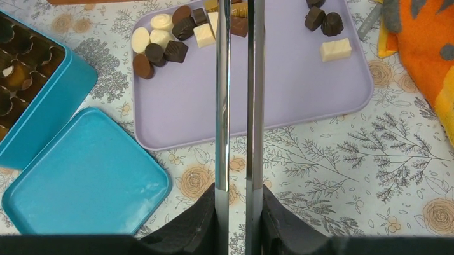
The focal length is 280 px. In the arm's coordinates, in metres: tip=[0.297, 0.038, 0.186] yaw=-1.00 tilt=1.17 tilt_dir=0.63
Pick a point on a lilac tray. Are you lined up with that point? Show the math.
Lilac tray: at (317, 90)
Where the gripper would land if it went straight down: (238, 189)
Offset right in the image: about 0.071 m
Offset up in the image: about 0.152 m
Image right, in the arm's axes = (cos(yaw), sin(yaw)) = (cos(-1.00), sin(-1.00)) = (0.540, -0.841)
Image up, in the arm's axes = (-sin(yaw), cos(yaw)) = (0.841, 0.540)
Move = offset right * image right + offset up * image up = 0.071 * (0.540, -0.841) + 0.152 * (0.841, 0.540) = (0.166, 0.022) m
Goal = tip + move = (0.297, 0.038) + (0.166, 0.022) = (0.463, 0.060) m
Length of the move = sqrt(0.166^2 + 0.022^2) = 0.167 m
Lined up (within 0.02 m)? 0.167 >= 0.02, so no
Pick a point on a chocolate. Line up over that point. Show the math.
Chocolate: at (332, 23)
Where the gripper would land if it went straight down: (238, 189)
Offset right in the image: about 0.095 m
Offset up in the image: about 0.236 m
Image right, in the arm's axes = (cos(yaw), sin(yaw)) = (cos(-1.00), sin(-1.00)) = (0.540, -0.841)
Image up, in the arm's axes = (-sin(yaw), cos(yaw)) = (0.841, 0.540)
Move = offset right * image right + offset up * image up = 0.095 * (0.540, -0.841) + 0.236 * (0.841, 0.540) = (0.250, 0.048) m
Goal = tip + move = (0.297, 0.038) + (0.250, 0.048) = (0.547, 0.086) m
Length of the move = sqrt(0.250^2 + 0.048^2) = 0.255 m
Lined up already (within 0.02 m)? 0.255 >= 0.02, so no
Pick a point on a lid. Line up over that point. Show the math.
Lid: at (90, 189)
Where the gripper would land if it went straight down: (238, 189)
Offset right in the image: about -0.229 m
Offset up in the image: about 0.037 m
Image right, in the arm's axes = (cos(yaw), sin(yaw)) = (cos(-1.00), sin(-1.00)) = (0.540, -0.841)
Image up, in the arm's axes = (-sin(yaw), cos(yaw)) = (0.841, 0.540)
Move = offset right * image right + offset up * image up = -0.229 * (0.540, -0.841) + 0.037 * (0.841, 0.540) = (-0.093, 0.213) m
Goal = tip + move = (0.297, 0.038) + (-0.093, 0.213) = (0.204, 0.251) m
Length of the move = sqrt((-0.093)^2 + 0.213^2) = 0.232 m
Lined up already (within 0.02 m)? 0.232 >= 0.02, so no
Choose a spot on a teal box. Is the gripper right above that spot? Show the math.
Teal box: at (62, 93)
Where the gripper would land if it went straight down: (238, 189)
Offset right in the image: about -0.269 m
Offset up in the image: about 0.163 m
Image right, in the arm's axes = (cos(yaw), sin(yaw)) = (cos(-1.00), sin(-1.00)) = (0.540, -0.841)
Image up, in the arm's axes = (-sin(yaw), cos(yaw)) = (0.841, 0.540)
Move = offset right * image right + offset up * image up = -0.269 * (0.540, -0.841) + 0.163 * (0.841, 0.540) = (-0.008, 0.314) m
Goal = tip + move = (0.297, 0.038) + (-0.008, 0.314) = (0.289, 0.352) m
Length of the move = sqrt((-0.008)^2 + 0.314^2) = 0.314 m
Lined up (within 0.02 m)? 0.314 >= 0.02, so no
